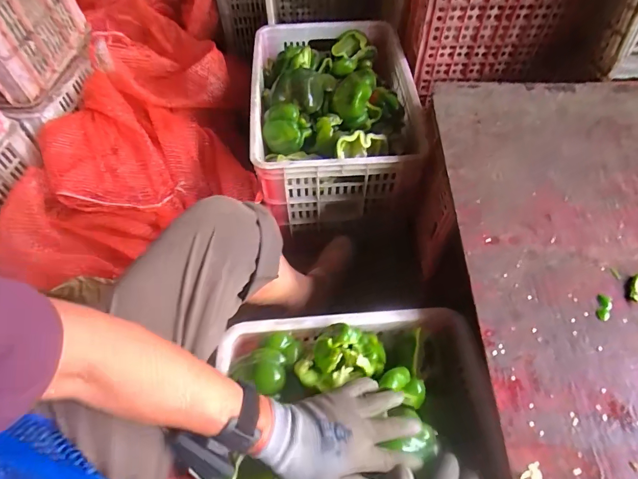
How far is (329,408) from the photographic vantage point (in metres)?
0.432

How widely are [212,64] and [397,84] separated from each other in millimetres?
492

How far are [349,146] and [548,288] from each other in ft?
1.460

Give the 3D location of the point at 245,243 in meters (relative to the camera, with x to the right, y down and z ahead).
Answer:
(-0.091, 0.005, 0.477)

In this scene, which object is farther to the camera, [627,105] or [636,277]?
[627,105]

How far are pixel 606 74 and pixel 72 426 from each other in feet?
3.335

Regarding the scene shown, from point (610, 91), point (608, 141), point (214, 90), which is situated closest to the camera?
point (608, 141)

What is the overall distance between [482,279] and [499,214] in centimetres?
12.4

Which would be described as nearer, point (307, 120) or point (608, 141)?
point (608, 141)

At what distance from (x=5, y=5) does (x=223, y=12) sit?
72.4 cm

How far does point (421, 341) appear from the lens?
1.823 ft

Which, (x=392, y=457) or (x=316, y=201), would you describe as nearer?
(x=392, y=457)

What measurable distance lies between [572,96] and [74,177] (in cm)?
100.6

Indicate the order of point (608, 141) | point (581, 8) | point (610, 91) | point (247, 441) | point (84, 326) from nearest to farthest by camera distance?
point (84, 326)
point (247, 441)
point (608, 141)
point (610, 91)
point (581, 8)

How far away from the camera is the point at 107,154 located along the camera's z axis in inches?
33.80

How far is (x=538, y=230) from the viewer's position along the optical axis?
0.561 m

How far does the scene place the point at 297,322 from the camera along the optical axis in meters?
0.556

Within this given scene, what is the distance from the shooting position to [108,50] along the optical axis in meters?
1.040

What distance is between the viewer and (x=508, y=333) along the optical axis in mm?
474

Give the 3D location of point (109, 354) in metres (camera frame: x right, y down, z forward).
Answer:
(-0.170, 0.093, 0.314)

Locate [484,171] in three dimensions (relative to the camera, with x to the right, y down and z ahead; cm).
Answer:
(27.2, -11.1, 63.2)

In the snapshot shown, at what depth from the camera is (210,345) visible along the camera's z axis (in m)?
0.484

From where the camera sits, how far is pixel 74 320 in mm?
300
